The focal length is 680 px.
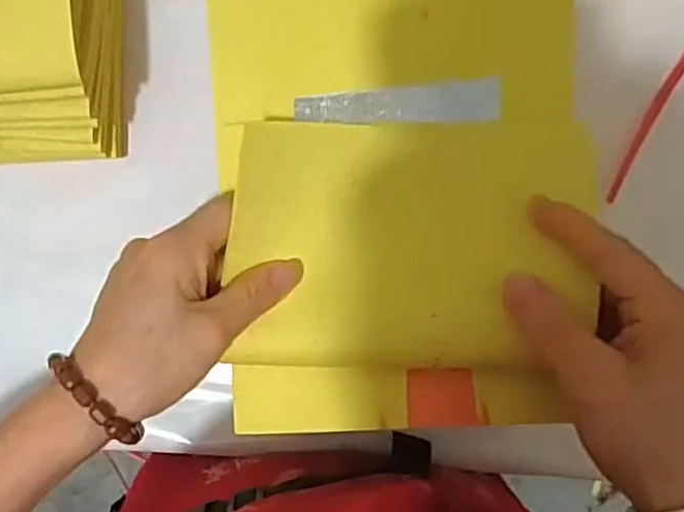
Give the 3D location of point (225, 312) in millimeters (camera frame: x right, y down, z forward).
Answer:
(-50, 24, 279)

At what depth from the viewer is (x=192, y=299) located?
10.86 inches

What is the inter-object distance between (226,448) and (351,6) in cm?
27.8

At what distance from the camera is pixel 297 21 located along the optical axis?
33.9 cm

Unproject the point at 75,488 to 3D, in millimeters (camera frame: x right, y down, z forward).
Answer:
(-555, 482, 1291)

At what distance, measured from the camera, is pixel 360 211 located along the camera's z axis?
1.059ft

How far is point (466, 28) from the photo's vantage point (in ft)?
1.129

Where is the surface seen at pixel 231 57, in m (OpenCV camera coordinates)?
(-0.055, -0.091, 0.331)

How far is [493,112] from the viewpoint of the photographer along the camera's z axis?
0.340 meters

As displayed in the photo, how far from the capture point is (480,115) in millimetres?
340

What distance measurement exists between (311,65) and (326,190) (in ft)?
0.209

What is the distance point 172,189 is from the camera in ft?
1.578

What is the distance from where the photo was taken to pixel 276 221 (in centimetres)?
31.7

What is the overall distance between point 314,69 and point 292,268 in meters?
0.096

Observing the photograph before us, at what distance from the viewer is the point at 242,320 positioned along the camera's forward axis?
0.942 ft

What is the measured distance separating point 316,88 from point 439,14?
0.204 ft
